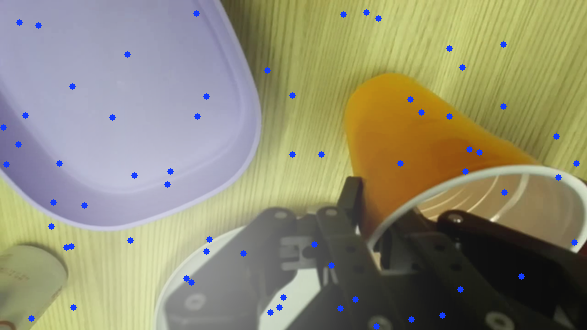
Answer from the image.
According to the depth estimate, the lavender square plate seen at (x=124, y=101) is 23.7 centimeters from the camera.
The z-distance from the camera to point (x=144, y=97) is 23.6 centimeters.
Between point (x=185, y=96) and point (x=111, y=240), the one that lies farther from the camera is point (x=111, y=240).
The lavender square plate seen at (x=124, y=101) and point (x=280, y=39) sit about 11.8 centimeters from each other.
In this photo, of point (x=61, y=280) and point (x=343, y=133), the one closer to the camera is point (x=343, y=133).
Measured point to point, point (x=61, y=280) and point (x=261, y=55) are 25.2 centimeters apart.
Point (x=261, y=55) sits 22.6 centimeters from the camera.
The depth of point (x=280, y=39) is 22.2 centimeters.
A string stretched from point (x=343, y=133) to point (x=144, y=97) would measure 14.4 centimeters.
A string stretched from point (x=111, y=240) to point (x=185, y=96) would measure 14.6 centimeters.
